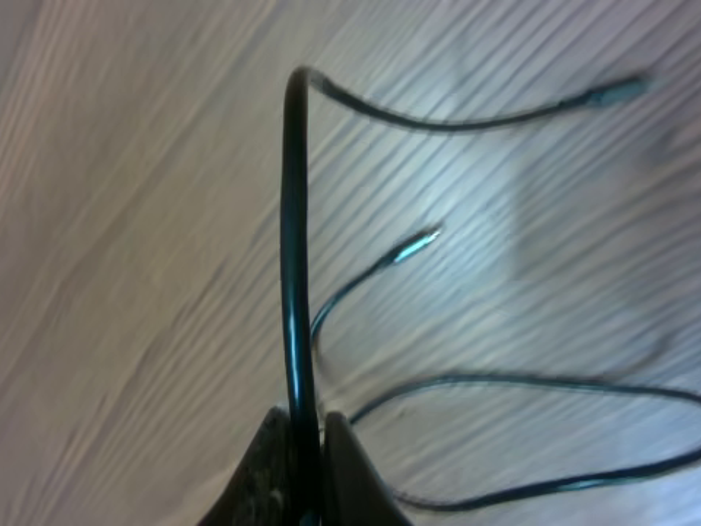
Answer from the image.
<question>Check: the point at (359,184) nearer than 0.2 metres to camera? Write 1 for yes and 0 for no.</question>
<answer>0</answer>
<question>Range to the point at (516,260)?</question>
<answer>0.271 metres</answer>
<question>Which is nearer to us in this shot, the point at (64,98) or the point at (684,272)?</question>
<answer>The point at (684,272)</answer>
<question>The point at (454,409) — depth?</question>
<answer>0.302 metres</answer>
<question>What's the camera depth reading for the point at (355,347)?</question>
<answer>0.318 metres</answer>
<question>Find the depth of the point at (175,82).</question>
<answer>0.325 metres</answer>
